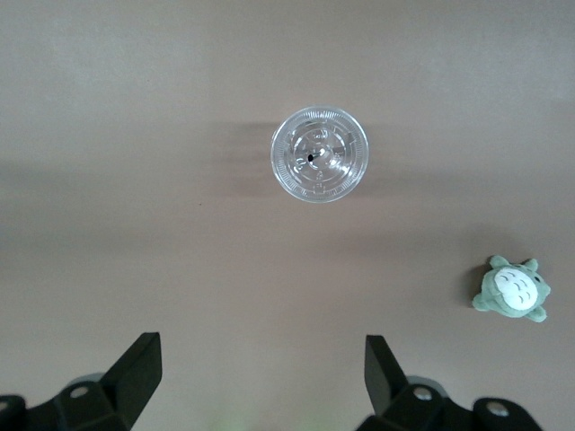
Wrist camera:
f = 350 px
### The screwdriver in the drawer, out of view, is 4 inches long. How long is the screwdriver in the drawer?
The screwdriver in the drawer is 4 inches long.

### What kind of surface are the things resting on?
A plain, smooth greyish-beige surface

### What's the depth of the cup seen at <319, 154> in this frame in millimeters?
352 millimeters

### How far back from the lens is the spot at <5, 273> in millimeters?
531 millimeters

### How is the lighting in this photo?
Soft, with faint shadows

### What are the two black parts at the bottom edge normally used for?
They are gripper fingers, used for grasping and holding objects.

